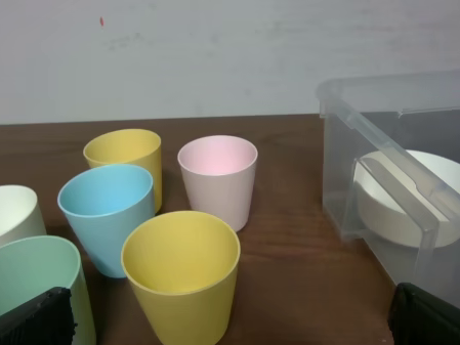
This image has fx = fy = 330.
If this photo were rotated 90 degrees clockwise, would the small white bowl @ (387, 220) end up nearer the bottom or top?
bottom
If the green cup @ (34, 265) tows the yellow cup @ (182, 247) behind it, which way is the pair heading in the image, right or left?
left
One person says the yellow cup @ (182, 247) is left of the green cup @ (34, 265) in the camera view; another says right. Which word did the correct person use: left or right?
right
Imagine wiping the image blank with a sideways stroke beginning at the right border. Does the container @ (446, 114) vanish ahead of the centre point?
yes
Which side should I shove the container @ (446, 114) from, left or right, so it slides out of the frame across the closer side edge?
left
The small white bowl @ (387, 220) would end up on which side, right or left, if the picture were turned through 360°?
right
